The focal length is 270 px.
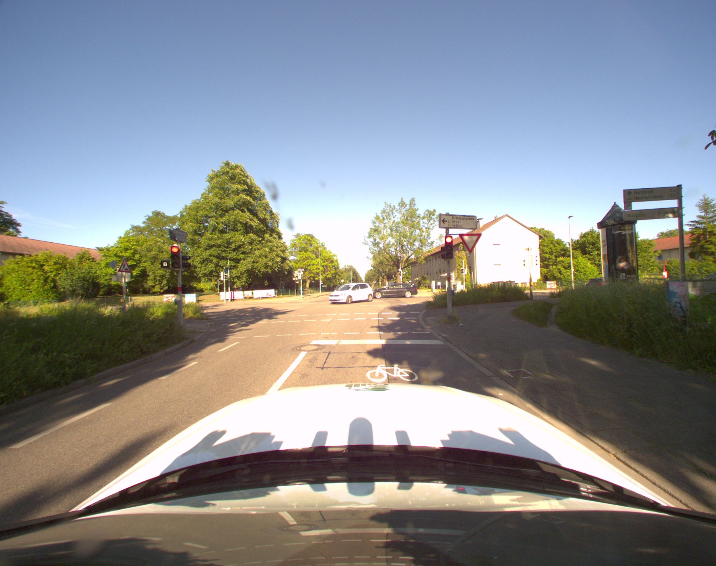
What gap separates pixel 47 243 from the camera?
44.7 m

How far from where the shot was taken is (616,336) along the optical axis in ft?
17.7

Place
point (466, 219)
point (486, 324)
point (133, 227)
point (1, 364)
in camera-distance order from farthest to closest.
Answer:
point (133, 227) > point (466, 219) > point (486, 324) > point (1, 364)

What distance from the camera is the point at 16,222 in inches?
2015

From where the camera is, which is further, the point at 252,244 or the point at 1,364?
the point at 252,244

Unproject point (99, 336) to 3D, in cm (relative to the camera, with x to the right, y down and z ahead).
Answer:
(-526, 109, 536)

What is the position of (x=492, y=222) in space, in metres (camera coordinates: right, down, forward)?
(18.39, -8.23, 38.20)

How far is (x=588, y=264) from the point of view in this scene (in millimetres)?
32488

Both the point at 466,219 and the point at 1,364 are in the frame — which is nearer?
the point at 1,364

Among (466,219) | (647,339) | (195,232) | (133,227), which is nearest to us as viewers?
(647,339)

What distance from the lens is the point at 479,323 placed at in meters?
8.68

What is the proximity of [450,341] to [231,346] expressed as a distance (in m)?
5.71

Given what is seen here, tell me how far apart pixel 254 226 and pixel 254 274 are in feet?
17.6

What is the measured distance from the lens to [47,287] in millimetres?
30413

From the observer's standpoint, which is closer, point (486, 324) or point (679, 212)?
point (679, 212)

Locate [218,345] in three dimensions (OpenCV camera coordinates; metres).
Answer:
(-3.89, 1.70, 7.21)

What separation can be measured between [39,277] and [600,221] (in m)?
52.7

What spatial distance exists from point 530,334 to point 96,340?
9676 millimetres

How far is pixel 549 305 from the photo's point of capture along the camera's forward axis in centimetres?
1087

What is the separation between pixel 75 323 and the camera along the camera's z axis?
217 inches

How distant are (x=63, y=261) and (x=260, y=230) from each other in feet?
78.7

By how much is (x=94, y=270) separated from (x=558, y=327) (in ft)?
153

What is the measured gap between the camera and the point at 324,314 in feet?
44.7
